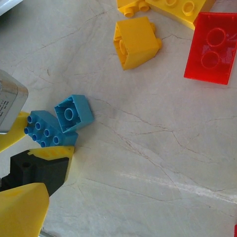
| fingers to the yellow lego at [135, 42] forward along the tool axis | 4.1 in |
| TCP to the red lego at [215, 47] along tool axis | 3.1 in |
| the red lego at [215, 47] left or right of hand | Right |
| fingers-to-red lego at [215, 47] vertical offset, tool frame | Up: 2.3 in |
| Vertical direction from the gripper's centerline to the yellow lego at [135, 42] in wrist view | Up |
